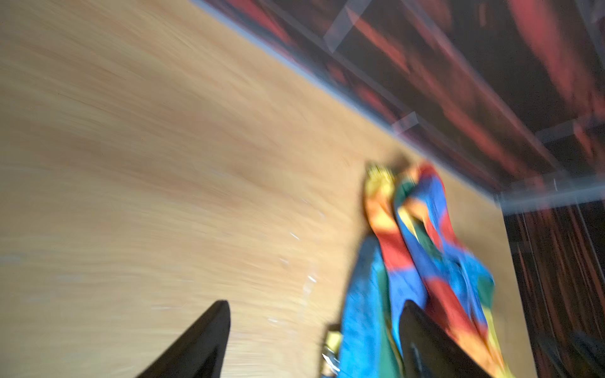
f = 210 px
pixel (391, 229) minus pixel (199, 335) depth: 9.8 in.
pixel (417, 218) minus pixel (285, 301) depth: 3.6 in.
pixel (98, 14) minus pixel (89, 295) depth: 2.1 in.
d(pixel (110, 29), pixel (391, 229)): 15.7 in.
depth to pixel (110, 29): 8.5 in.
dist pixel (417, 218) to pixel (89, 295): 14.7 in.
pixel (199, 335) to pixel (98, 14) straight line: 12.4 in.
